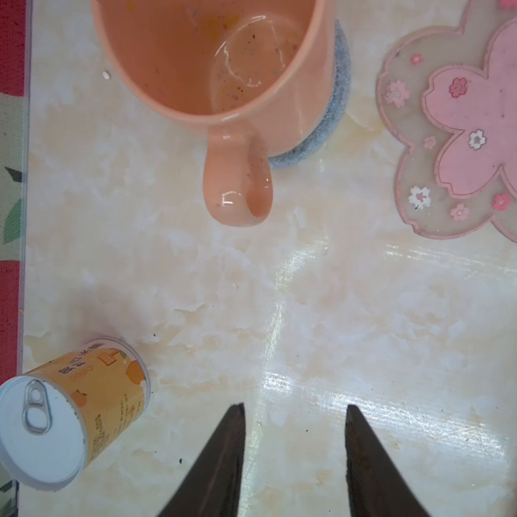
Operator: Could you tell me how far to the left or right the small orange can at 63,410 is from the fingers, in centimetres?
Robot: 14.5 to the left
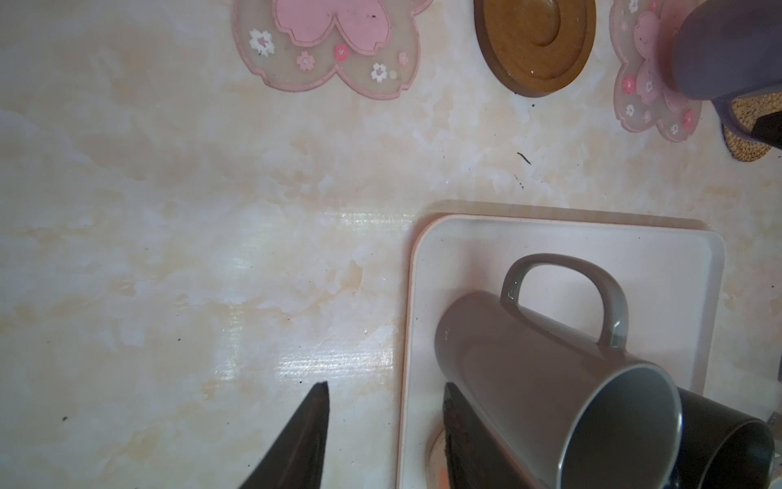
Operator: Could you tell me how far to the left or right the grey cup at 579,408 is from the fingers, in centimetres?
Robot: 8.0 to the right
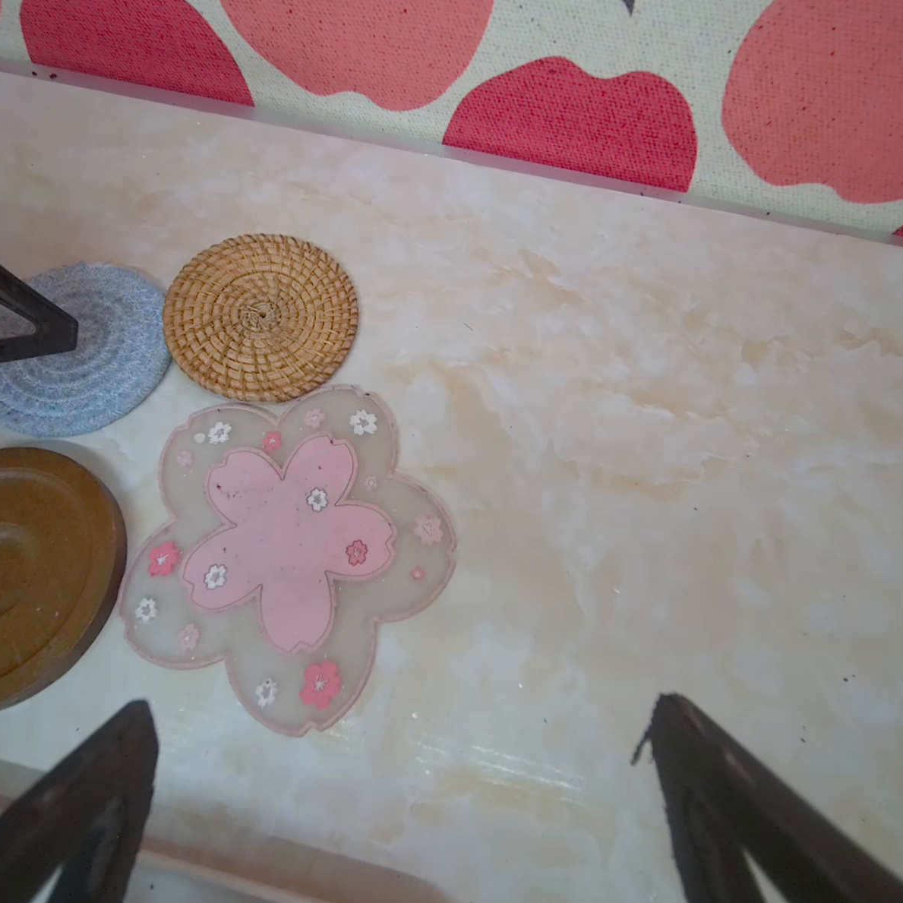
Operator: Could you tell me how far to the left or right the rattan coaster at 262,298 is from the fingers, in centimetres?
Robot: 8.2 to the left
